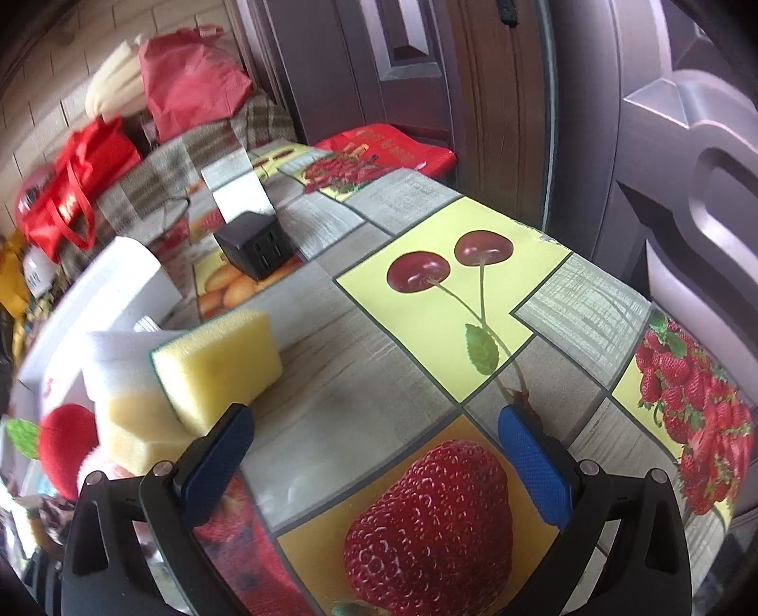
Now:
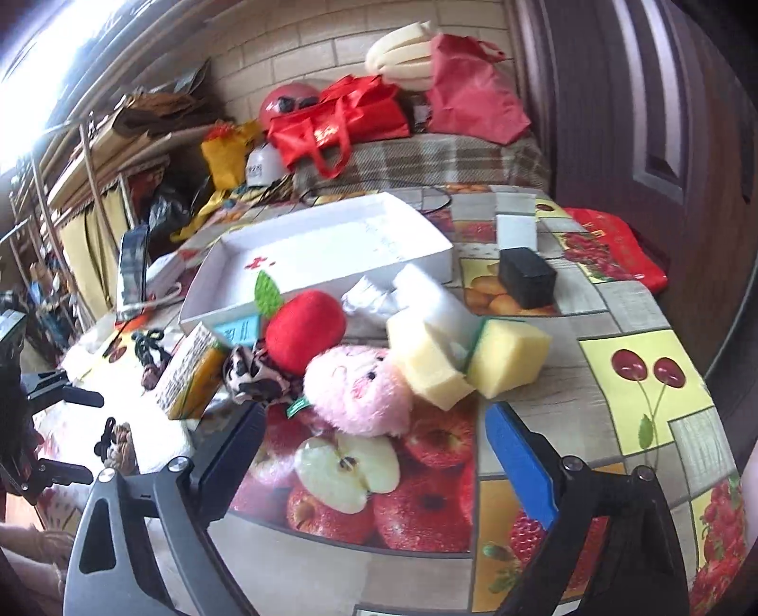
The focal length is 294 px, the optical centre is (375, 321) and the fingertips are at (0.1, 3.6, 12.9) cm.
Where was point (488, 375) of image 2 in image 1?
[189, 414]
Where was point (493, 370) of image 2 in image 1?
[187, 405]
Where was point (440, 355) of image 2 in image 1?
[123, 429]
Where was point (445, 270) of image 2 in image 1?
[169, 292]
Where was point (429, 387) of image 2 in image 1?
[140, 468]
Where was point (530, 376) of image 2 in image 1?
[269, 372]
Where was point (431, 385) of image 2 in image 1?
[139, 464]
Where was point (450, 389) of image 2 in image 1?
[153, 459]
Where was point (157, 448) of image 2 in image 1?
out of view
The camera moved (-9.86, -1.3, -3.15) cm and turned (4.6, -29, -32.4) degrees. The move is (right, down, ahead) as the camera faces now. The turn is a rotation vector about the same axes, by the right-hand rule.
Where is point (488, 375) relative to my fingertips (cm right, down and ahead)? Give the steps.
Match in image 1: (189, 414)
Lens distortion: too large to triangulate
Depth by eye: about 15.8 cm
Right of the camera: about 6.5 cm
Down from the camera: about 3.1 cm
From the fingertips = (right, down, depth) - fingertips = (6.5, 3.1, 15.8) - (0.1, 3.6, 12.9) = (6.4, -0.5, 2.9) cm
Would the fingertips close on that exact spot? no
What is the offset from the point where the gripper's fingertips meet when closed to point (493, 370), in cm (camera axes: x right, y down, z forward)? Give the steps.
Match in image 1: (187, 405)
Lens distortion: too large to triangulate
Depth by eye: about 15.6 cm
Right of the camera: about 6.7 cm
Down from the camera: about 2.8 cm
From the fingertips = (right, down, depth) - fingertips = (6.7, 2.8, 15.6) - (0.1, 3.6, 12.9) = (6.6, -0.8, 2.7) cm
Would the fingertips close on that exact spot? no
